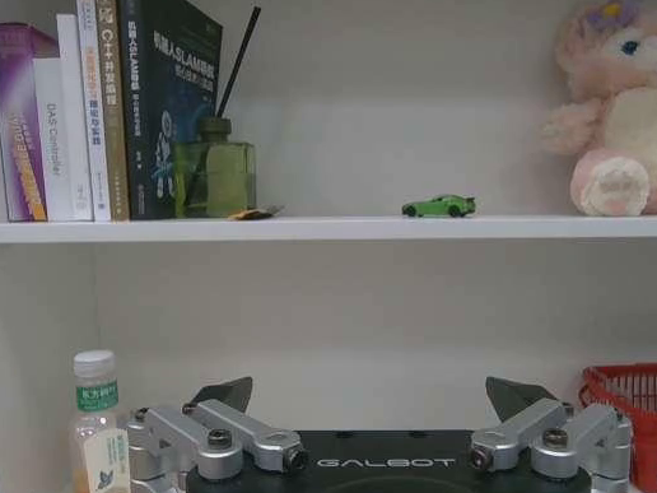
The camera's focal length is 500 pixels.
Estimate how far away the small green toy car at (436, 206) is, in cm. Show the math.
True size ≈ 8.0 cm
Opposite edges: (402, 206), (475, 206)
Size in the image = 475 - 402 = 73 px
Depth = focal length · true size / size in the image = 500 · 8.0 / 73 = 54.8 cm
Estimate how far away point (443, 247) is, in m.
0.726
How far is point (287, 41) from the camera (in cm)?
68.3
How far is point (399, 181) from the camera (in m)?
0.714
